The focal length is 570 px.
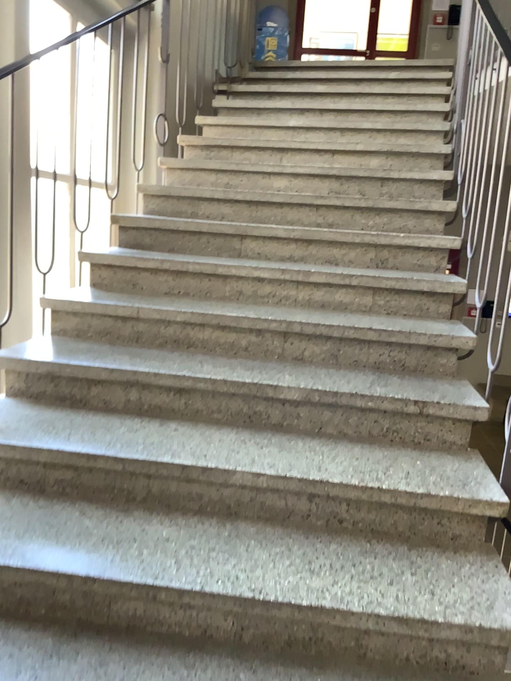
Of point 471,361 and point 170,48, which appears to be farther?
point 170,48

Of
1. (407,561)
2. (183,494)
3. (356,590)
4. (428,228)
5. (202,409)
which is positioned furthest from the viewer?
(428,228)

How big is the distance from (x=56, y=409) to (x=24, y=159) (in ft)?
3.24

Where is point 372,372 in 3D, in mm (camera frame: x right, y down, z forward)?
(415, 139, 2004)

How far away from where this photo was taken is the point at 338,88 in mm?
4102

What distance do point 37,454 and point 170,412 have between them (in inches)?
17.0

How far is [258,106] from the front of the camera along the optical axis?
3984 millimetres

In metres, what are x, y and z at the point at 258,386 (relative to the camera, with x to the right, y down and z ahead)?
(0.01, 0.17, 1.84)

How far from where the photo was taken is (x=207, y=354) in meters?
2.13

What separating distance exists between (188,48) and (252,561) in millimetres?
3509

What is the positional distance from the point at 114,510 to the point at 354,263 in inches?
58.0

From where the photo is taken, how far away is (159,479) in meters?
1.60

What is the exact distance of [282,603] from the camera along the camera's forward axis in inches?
51.5

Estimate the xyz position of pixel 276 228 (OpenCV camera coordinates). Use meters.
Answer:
(0.11, -0.50, 2.71)

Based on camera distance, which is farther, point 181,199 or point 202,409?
point 181,199

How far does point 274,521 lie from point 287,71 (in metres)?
3.79

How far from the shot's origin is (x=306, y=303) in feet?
7.63

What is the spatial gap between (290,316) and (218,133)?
207 cm

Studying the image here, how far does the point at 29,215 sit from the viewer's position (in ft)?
7.11

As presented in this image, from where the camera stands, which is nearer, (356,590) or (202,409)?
(356,590)

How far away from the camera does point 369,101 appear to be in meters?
3.86

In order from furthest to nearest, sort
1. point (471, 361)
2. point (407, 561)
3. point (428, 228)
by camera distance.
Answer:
point (428, 228)
point (471, 361)
point (407, 561)

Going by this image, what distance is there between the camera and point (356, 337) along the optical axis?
6.70ft
